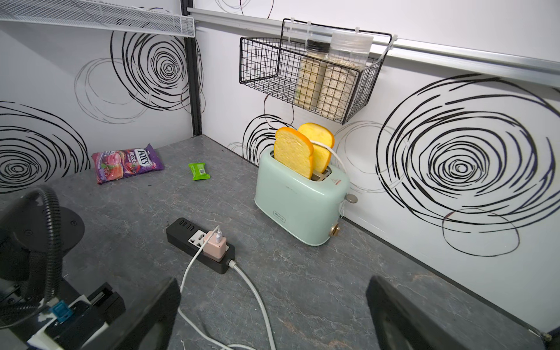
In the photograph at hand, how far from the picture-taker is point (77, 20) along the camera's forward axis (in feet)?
1.549

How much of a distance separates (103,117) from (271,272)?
2.266ft

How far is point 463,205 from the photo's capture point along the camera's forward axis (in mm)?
435

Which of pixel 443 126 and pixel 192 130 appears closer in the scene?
pixel 443 126

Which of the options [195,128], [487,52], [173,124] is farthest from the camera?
[195,128]

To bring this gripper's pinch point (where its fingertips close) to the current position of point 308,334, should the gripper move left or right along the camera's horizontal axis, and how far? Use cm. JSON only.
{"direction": "right", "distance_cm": 5.9}

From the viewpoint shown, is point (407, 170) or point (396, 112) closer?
point (396, 112)

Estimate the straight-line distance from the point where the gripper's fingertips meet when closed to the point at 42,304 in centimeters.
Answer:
28.8

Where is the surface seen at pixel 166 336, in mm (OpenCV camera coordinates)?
(-47, 65, 84)

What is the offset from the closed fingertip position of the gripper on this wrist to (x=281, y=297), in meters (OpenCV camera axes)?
(0.014, 0.177, 0.291)

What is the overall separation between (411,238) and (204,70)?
88.0cm

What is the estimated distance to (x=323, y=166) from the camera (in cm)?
46.2

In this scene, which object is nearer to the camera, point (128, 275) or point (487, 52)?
point (487, 52)

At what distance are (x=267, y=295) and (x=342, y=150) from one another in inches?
15.43

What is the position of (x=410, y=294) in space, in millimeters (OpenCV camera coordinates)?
(301, 247, 431)

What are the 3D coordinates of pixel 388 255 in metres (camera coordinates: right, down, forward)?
(0.295, 0.196, 0.506)

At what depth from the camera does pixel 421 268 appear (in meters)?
0.486

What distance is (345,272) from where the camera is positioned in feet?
1.478

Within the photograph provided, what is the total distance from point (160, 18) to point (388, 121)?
0.721 meters

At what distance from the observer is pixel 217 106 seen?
2.631 ft

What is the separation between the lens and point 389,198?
1.723 feet

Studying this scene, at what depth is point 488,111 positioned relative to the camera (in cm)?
36.1

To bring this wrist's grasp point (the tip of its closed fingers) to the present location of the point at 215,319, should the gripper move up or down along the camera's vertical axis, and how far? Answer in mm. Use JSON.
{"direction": "down", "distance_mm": 186}

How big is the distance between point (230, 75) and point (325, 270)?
653 mm

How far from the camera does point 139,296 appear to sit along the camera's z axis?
35.1cm

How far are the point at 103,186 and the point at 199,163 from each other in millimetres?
269

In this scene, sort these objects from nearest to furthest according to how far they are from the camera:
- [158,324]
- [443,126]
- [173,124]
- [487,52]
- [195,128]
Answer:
[158,324], [487,52], [443,126], [173,124], [195,128]
